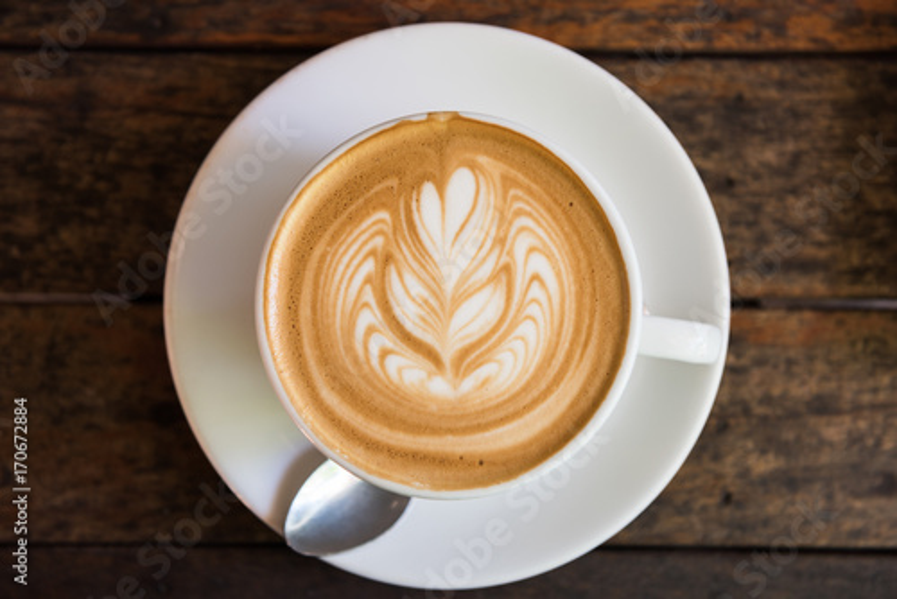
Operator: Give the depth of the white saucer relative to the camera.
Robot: Depth: 34.7 cm.
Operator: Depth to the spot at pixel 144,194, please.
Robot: Roughly 38.2 cm.
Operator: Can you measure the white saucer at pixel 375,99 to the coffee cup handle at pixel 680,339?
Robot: 10.5 cm
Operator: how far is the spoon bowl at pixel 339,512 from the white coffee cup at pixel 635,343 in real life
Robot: Close to 9.5 cm.
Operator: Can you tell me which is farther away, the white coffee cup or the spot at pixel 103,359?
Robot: I'd go with the spot at pixel 103,359.
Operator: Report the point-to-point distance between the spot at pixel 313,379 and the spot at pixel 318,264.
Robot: Just about 3.0 cm.
